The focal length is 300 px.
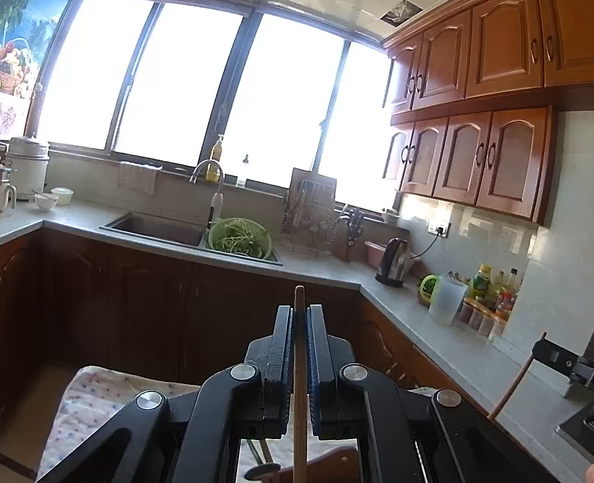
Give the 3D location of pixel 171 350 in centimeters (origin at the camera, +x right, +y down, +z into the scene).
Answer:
(-55.2, 47.9, 119.9)

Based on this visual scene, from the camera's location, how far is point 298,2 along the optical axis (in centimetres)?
149.5

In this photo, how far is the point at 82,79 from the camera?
1.41m

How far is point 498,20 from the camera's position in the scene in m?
0.78

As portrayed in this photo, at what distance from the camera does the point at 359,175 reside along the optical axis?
6.488 ft

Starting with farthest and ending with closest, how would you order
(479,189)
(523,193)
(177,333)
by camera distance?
(177,333) > (479,189) > (523,193)

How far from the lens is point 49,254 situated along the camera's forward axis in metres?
0.97

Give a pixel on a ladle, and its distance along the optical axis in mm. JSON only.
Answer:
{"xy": [263, 473], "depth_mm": 201}

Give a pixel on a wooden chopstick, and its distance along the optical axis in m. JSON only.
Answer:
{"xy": [299, 446], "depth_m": 0.100}

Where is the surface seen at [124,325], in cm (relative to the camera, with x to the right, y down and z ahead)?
(-73.6, 36.2, 112.1)

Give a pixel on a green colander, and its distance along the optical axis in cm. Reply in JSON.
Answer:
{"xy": [240, 239], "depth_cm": 141.6}

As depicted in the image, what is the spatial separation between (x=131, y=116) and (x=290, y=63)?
1.06 metres

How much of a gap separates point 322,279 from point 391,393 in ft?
3.98

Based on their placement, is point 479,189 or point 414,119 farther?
point 414,119

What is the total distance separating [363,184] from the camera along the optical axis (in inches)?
78.52

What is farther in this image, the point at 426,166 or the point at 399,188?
the point at 399,188

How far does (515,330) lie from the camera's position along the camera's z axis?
814mm

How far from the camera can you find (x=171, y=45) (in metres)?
1.53

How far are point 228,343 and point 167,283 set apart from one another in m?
0.38

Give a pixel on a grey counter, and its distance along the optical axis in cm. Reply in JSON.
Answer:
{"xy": [85, 218], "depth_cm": 111.9}

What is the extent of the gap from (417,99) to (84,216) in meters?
1.71

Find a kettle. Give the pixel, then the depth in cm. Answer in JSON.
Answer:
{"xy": [393, 261], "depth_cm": 138.5}
